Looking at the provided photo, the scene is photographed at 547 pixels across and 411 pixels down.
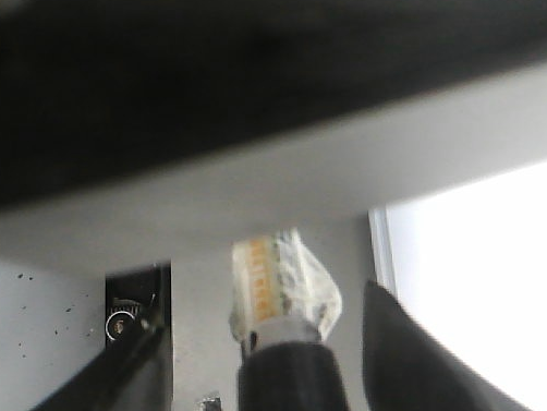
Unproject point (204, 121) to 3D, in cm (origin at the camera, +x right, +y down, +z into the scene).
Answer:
(-1.5, -1.8, 11.4)

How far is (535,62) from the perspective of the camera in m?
0.103

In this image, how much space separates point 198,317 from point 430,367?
1.041 metres

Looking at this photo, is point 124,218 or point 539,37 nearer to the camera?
point 539,37

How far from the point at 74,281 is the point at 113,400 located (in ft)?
2.506

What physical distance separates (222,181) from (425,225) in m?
0.313

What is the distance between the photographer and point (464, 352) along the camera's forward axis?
37.9cm

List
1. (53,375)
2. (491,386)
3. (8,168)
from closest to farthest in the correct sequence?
(491,386), (8,168), (53,375)

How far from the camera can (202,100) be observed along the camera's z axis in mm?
113

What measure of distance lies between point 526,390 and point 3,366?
53.4 cm

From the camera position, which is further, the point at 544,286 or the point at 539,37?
the point at 544,286

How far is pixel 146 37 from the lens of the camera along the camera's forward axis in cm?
11.1

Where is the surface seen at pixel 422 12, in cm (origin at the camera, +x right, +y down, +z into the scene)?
(2.8, -3.6, 10.2)

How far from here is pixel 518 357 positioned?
34.7 centimetres

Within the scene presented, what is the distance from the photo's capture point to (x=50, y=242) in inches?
5.56

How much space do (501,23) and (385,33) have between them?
2.1 centimetres

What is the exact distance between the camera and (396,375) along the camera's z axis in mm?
95

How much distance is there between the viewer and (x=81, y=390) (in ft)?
0.263

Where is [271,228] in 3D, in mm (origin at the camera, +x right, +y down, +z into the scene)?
(0, 7, 155)

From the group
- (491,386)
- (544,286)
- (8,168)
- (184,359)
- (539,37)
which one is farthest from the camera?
(184,359)

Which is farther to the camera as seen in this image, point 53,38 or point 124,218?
point 124,218

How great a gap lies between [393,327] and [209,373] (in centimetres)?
103.0

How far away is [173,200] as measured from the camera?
0.130 metres
